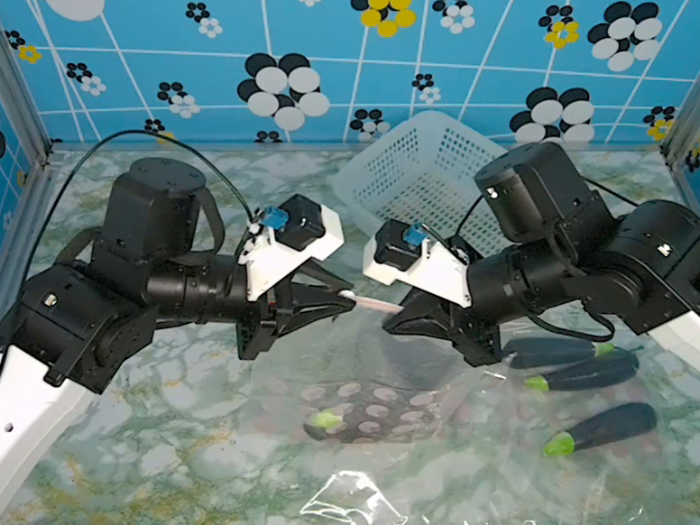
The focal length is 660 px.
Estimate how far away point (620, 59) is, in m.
1.123
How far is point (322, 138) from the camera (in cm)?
125.5
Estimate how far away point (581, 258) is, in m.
0.480
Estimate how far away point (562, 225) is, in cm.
47.7
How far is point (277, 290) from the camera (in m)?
0.530
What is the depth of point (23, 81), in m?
1.151
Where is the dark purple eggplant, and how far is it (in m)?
(600, 374), 0.914 m
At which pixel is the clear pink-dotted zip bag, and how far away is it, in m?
(625, 472), 0.861 m
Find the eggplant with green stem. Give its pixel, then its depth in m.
(628, 419), 0.889 m
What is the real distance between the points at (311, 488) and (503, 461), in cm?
25.1
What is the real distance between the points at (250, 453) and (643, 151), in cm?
89.8
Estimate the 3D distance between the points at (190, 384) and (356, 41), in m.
0.604
